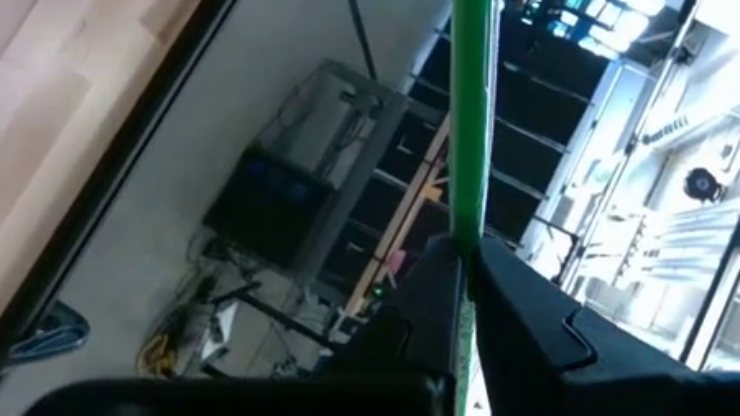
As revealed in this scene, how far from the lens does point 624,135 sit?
408.9 cm

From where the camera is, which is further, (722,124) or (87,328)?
(722,124)

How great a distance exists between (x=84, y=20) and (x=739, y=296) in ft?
9.764

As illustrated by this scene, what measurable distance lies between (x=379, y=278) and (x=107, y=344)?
136.2 cm

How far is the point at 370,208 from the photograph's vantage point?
323.5 cm

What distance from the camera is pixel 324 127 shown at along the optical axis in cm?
342.1

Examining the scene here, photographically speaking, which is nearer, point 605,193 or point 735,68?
point 735,68

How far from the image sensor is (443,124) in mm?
3030

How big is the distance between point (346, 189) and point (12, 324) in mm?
2753

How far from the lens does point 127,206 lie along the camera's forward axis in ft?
6.984

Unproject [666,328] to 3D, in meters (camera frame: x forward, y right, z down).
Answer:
(3.366, 1.941, 0.789)

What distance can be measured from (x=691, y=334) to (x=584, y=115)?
2100mm

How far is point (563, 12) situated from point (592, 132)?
0.985 m

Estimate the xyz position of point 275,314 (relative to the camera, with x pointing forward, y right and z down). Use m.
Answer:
(3.383, -0.564, 0.645)

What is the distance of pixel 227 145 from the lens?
8.581ft

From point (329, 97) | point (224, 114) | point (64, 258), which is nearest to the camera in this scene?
point (64, 258)

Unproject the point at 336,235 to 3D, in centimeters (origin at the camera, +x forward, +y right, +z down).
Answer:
(306.4, -18.0, 15.3)

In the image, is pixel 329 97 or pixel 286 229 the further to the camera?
pixel 329 97

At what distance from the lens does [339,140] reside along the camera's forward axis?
3374mm

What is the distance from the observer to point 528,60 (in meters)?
4.212

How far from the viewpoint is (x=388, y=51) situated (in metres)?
4.161

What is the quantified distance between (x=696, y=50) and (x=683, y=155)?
847 mm

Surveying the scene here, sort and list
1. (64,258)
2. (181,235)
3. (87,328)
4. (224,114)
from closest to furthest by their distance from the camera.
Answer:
(64,258) → (87,328) → (224,114) → (181,235)
